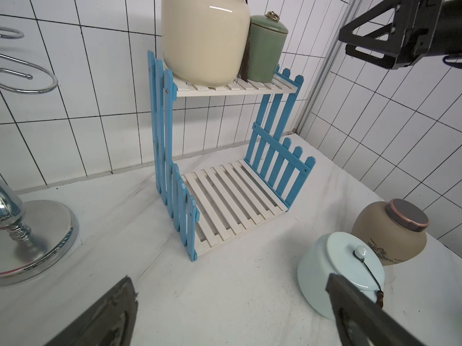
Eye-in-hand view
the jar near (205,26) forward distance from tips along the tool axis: 9 inches
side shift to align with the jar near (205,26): 1 inch left
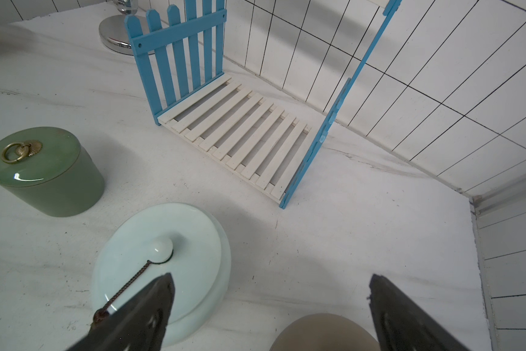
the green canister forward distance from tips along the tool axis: 6 inches
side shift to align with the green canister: 10 inches left
